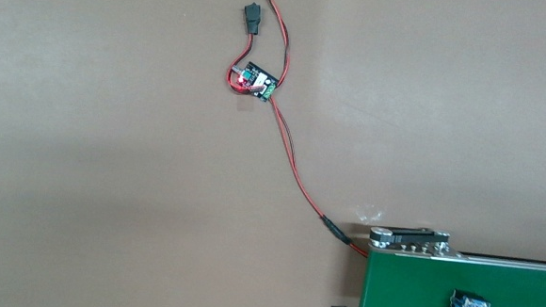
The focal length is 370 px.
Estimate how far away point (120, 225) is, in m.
0.539
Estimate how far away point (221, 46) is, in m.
0.500
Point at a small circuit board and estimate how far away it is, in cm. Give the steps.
Location: (254, 77)
Endpoints: (242, 71), (272, 92)
Size in pixels = √((272 - 242)² + (92 - 71)²) = 37 px
Real size ≈ 5.0 cm
Distance = focal length · real size / size in pixels = 370 · 5.0 / 37 = 50.0 cm
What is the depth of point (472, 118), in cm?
52.2
